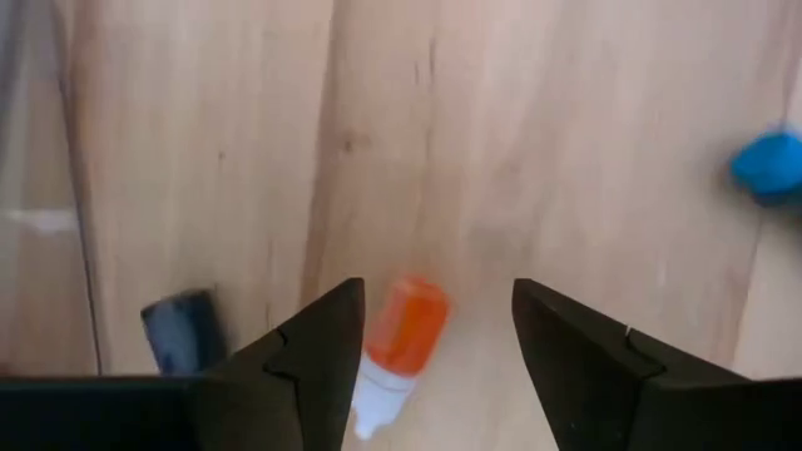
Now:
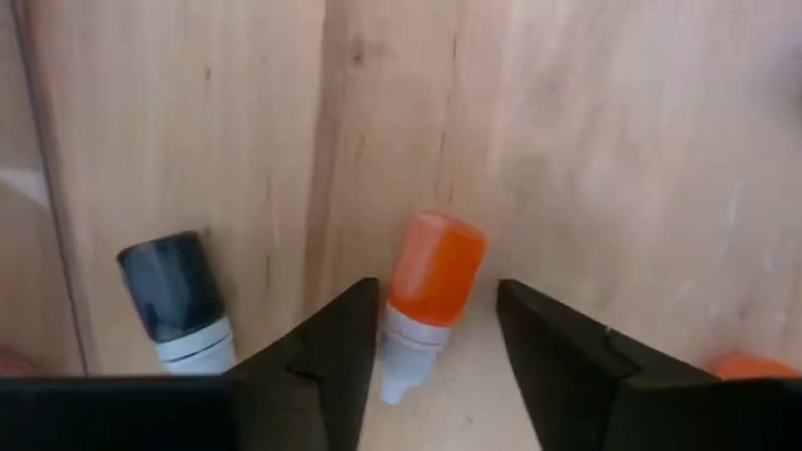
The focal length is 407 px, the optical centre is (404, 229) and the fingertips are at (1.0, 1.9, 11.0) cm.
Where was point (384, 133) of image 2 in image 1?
[369, 208]
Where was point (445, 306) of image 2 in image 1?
[413, 359]
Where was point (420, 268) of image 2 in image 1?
[394, 327]
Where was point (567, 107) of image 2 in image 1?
[523, 190]
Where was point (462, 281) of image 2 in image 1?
[428, 339]
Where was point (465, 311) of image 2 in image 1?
[430, 363]
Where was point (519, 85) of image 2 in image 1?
[483, 172]
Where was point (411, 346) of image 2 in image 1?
[383, 390]
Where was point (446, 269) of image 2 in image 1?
[417, 326]
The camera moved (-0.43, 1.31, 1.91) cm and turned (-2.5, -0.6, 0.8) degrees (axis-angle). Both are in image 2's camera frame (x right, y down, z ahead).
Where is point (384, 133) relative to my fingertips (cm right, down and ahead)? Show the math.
In image 1: (369, 208)
Lens distortion: small
Corrected for the turn = (369, 208) rotated by (2.5, 0.6, -0.8) degrees = (373, 191)
Disparity in y = 191 - 133 = 58 px
Pixels from centre = 191 - 229 = -38 px
Depth = (focal length × move down - pixels from centre × move ahead) / disparity = (407 × 1.31 - (-38) × 1.91) / 58 = (533.17 - (-72.58)) / 58 = 605.75 / 58 = 10.4 cm
Right of the camera = (x - centre x) × depth / focal length = (384 - 404) × 10.4 / 407 = -0.5 cm
Down from the camera = (y - centre y) × depth / focal length = (133 - 229) × 10.4 / 407 = -2.5 cm
Offset = (right, down, depth) - fingertips = (-0.5, -2.5, 10.4) - (1.0, 1.9, 11.0) = (-1.5, -4.4, -0.6) cm
Between the fingers? no
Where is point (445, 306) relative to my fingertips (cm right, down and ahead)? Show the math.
In image 1: (413, 359)
Lens distortion: small
Corrected for the turn = (413, 359) rotated by (2.5, 0.6, -0.8) degrees = (419, 340)
Disparity in y = 340 - 306 = 34 px
Pixels from centre = 340 - 229 = 111 px
Depth = (focal length × move down - pixels from centre × move ahead) / disparity = (407 × 1.31 - 111 × 1.91) / 34 = (533.17 - 212.01) / 34 = 321.16 / 34 = 9.4 cm
Right of the camera = (x - centre x) × depth / focal length = (445 - 404) × 9.4 / 407 = 0.9 cm
Down from the camera = (y - centre y) × depth / focal length = (306 - 229) × 9.4 / 407 = 1.8 cm
Offset = (right, down, depth) - fingertips = (0.9, 1.8, 9.4) - (1.0, 1.9, 11.0) = (-0.1, -0.1, -1.6) cm
Between the fingers? yes
